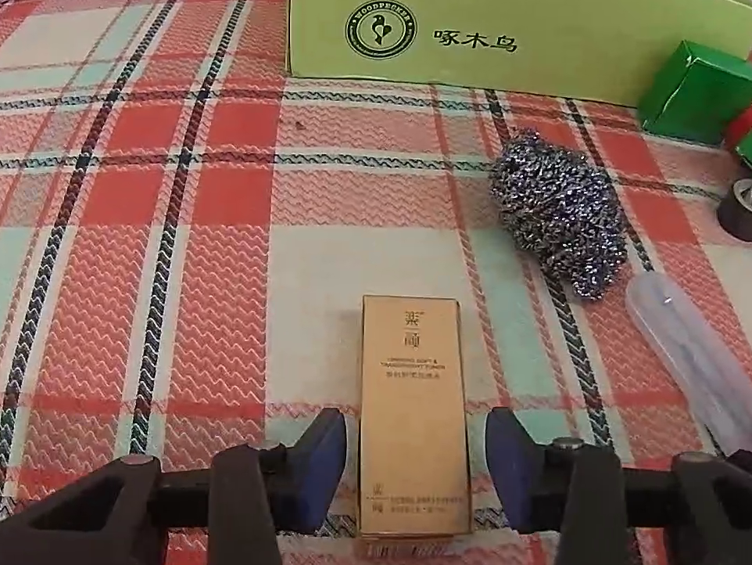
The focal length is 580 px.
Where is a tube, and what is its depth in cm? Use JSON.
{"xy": [700, 353], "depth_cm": 22.0}
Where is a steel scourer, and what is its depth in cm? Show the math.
Position in the image: (559, 212)
Endpoints: (495, 162), (626, 261)
Size in the image = sqrt((626 - 495)^2 + (261 - 162)^2) = 164 px
Actual size ≈ 6.6 cm
Distance = focal length * actual size / size in the image = 580 * 6.6 / 164 = 23.3 cm
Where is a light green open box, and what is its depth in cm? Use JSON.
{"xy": [504, 24], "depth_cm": 28.1}
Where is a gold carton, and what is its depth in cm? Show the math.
Position in the image: (414, 415)
Endpoints: (359, 417), (465, 417)
Size in the image = 465 - 359 = 106 px
Actual size ≈ 2.9 cm
Distance = focal length * actual size / size in the image = 580 * 2.9 / 106 = 15.9 cm
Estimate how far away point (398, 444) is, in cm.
15.0
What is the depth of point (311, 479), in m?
0.103
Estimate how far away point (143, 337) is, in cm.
18.8
